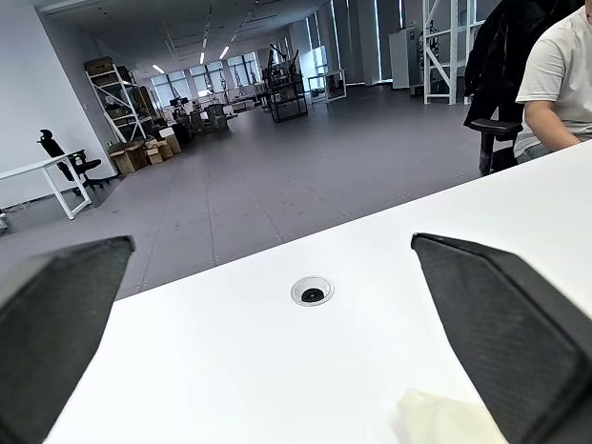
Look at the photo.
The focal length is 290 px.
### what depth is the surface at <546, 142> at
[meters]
About 1.064m.

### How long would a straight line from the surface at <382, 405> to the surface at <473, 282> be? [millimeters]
About 243mm.

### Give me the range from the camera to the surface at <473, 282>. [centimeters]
About 6.9cm.

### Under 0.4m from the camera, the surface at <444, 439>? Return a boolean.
True

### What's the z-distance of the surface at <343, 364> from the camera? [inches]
About 11.9in.

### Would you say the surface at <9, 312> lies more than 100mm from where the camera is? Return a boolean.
False

